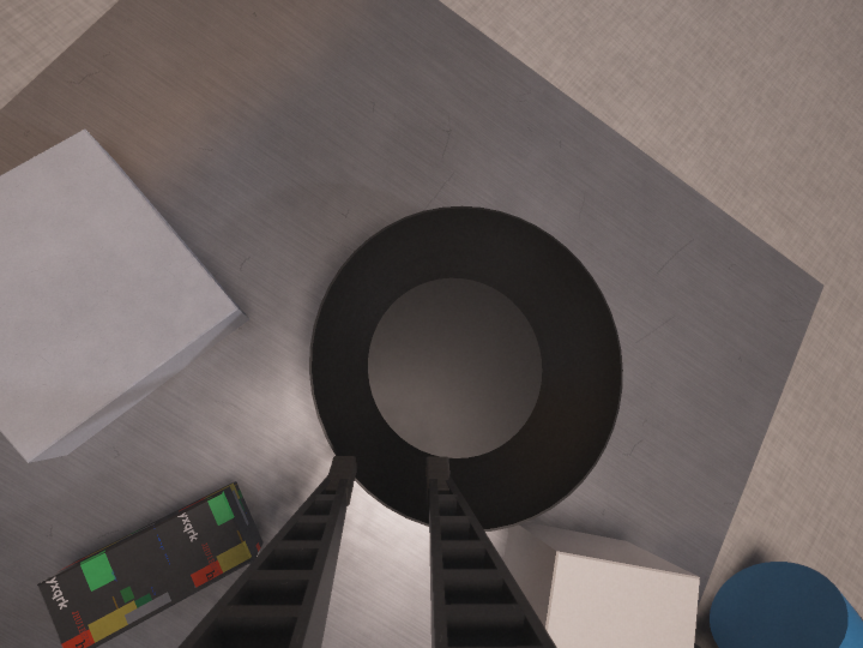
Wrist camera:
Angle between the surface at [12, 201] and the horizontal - 0 deg
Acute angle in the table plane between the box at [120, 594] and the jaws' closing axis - 27 deg
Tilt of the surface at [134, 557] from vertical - 90 deg
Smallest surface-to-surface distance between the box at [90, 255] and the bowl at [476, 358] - 1.5 inches
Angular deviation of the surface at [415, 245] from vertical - 38 deg
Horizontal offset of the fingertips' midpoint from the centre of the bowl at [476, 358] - 2.4 inches
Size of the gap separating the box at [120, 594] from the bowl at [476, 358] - 2.0 inches
